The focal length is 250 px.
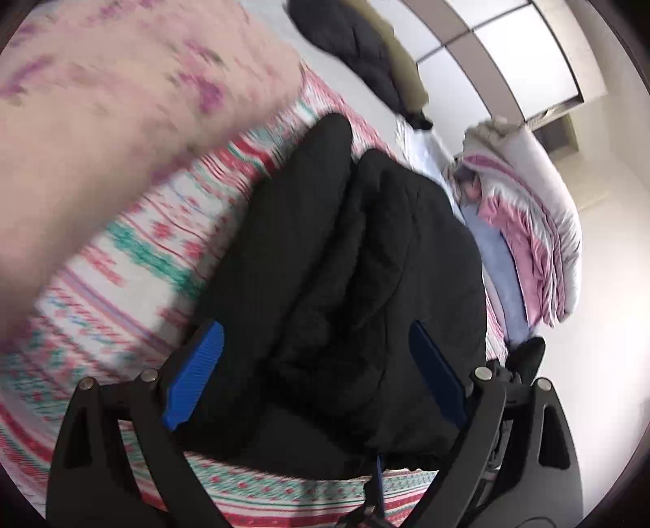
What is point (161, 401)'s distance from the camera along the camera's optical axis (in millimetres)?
56

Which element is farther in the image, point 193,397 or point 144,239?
point 144,239

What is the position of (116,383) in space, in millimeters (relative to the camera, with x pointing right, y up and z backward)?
(-105, -67, -88)

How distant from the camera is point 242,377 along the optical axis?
0.132 metres

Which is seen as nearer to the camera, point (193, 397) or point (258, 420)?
point (193, 397)

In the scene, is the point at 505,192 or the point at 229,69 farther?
the point at 505,192

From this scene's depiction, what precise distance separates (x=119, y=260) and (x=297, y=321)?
0.119 m

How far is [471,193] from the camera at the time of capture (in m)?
0.677

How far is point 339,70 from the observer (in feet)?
1.727

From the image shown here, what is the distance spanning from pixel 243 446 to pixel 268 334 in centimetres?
7.6

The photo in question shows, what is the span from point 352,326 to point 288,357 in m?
0.046

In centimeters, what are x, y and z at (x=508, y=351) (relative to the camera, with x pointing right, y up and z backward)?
(90.1, -43.4, -82.9)

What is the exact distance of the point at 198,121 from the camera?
0.118 metres

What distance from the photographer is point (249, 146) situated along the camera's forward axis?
213 mm

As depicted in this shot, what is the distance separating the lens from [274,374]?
0.464ft

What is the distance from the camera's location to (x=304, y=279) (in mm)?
174

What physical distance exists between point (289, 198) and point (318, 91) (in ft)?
1.036
